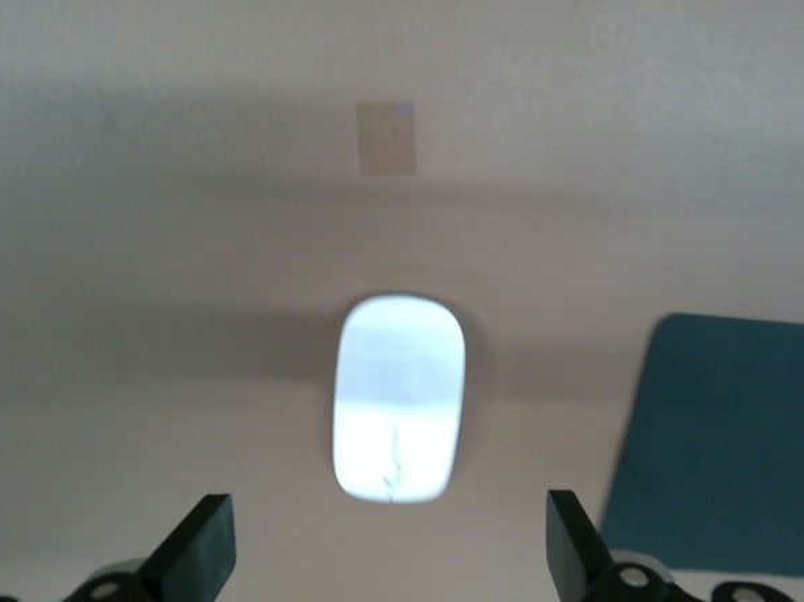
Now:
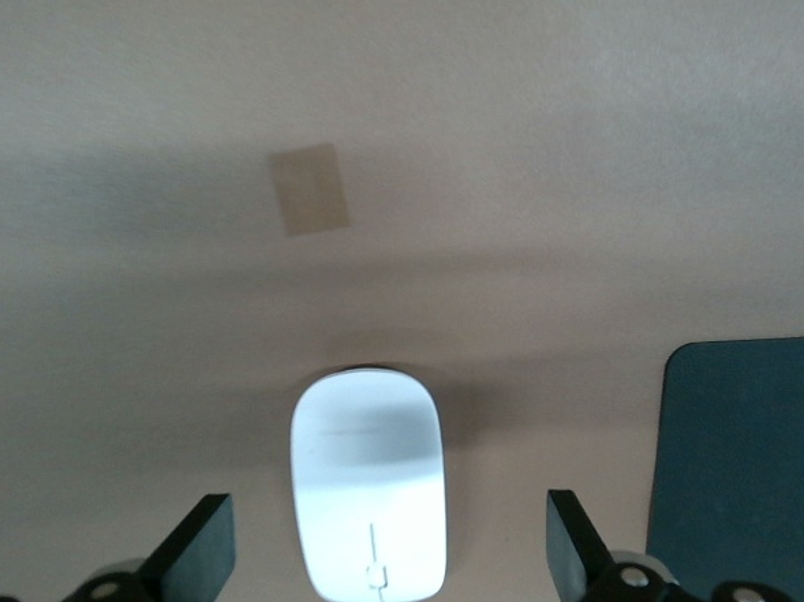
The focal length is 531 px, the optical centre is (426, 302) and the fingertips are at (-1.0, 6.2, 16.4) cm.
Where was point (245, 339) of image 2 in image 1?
[310, 256]
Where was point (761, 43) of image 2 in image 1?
[775, 72]
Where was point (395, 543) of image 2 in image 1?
[411, 447]
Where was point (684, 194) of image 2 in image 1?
[692, 188]
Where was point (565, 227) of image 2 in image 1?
[592, 201]
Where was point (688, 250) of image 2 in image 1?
[688, 236]
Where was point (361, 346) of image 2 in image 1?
[407, 276]
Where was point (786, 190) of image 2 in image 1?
[773, 198]
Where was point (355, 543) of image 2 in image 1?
[379, 442]
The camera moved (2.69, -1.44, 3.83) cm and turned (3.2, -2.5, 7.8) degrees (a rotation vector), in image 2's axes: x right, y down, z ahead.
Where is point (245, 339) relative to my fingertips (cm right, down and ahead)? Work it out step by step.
In image 1: (310, 256)
Lens distortion: small
Corrected for the turn = (310, 256) rotated by (-3.2, 2.5, -7.8) degrees = (331, 300)
Disparity in x = 331 - 245 = 86 px
Pixels from centre = 331 - 426 = -95 px
Depth = (focal length × move right - pixels from centre × move ahead) / disparity = (531 × 2.69 - (-95) × 3.83) / 86 = (1428.39 - (-363.85)) / 86 = 1792.24 / 86 = 20.8 cm
Right of the camera = (x - centre x) × depth / focal length = (245 - 426) × 20.8 / 531 = -7.1 cm
Down from the camera = (y - centre y) × depth / focal length = (339 - 302) × 20.8 / 531 = 1.4 cm
Offset = (right, down, depth) - fingertips = (-7.1, 1.4, 20.8) - (-1.0, 6.2, 16.4) = (-6.1, -4.8, 4.4) cm
Between the fingers? no
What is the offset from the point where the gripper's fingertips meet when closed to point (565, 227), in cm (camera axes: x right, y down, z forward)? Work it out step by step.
In image 1: (592, 201)
Lens distortion: small
Corrected for the turn = (592, 201) rotated by (-3.2, 2.5, -7.8) degrees = (602, 207)
Disparity in x = 602 - 565 = 37 px
Pixels from centre = 602 - 426 = 176 px
Depth = (focal length × move right - pixels from centre × move ahead) / disparity = (531 × 2.69 - 176 × 3.83) / 37 = (1428.39 - 674.08) / 37 = 754.31 / 37 = 20.4 cm
Right of the camera = (x - centre x) × depth / focal length = (565 - 426) × 20.4 / 531 = 5.3 cm
Down from the camera = (y - centre y) × depth / focal length = (227 - 302) × 20.4 / 531 = -2.9 cm
Offset = (right, down, depth) - fingertips = (5.3, -2.9, 20.4) - (-1.0, 6.2, 16.4) = (6.3, -9.1, 4.0) cm
Between the fingers? no
